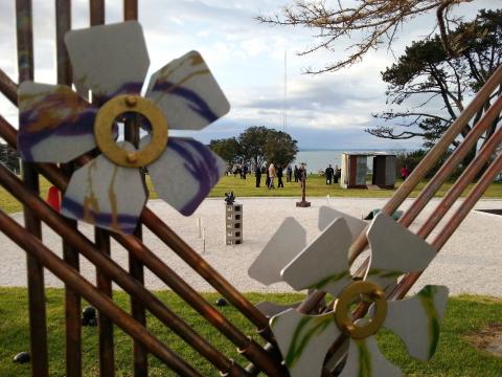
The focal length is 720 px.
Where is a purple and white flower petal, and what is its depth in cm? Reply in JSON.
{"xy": [106, 195], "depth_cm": 100.4}
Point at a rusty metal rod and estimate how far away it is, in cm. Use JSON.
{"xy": [204, 269], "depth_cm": 105.2}
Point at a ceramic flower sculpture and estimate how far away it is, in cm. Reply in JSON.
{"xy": [112, 105], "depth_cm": 99.7}
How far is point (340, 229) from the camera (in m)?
1.047
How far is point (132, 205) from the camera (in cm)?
101.0
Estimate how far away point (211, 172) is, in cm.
102.9
